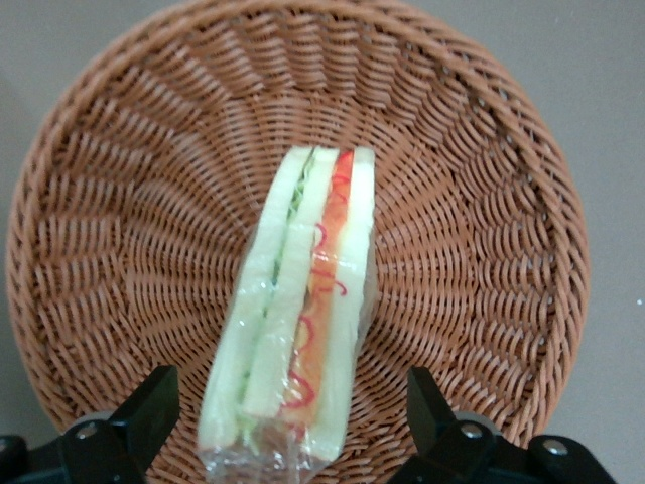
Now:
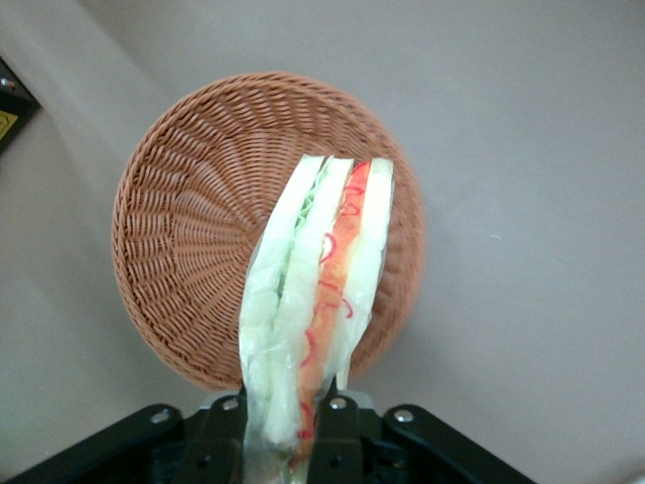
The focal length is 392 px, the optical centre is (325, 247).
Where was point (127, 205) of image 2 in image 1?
[41, 202]
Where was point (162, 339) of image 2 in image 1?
hidden
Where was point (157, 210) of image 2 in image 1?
[100, 211]
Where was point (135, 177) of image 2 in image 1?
[59, 153]
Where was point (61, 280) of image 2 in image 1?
out of view
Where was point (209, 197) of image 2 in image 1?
[194, 197]
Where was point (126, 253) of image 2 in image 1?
[36, 289]
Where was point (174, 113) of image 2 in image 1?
[144, 39]
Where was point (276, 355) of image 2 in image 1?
moved
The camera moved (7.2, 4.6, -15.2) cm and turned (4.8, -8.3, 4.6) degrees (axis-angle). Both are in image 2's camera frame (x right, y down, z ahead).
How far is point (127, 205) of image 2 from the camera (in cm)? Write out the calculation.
Same point in image 1: (41, 202)
Lens distortion: small
Without the rotation = (41, 202) rotated by (-4.8, 8.3, -4.6) degrees = (120, 256)
Parallax in y = 256 - 205 = 51 px
Pixels from centre = 256 - 247 = 9 px
Depth = (focal length * move down - pixels from centre * move ahead) / parallax = (392 * 4.6 - 9 * (-15.2)) / 51 = (1803.2 - (-136.8)) / 51 = 1940 / 51 = 38.0 cm
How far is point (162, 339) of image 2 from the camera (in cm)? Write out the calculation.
Same point in image 1: hidden, so can't triangulate
Depth: about 37.2 cm
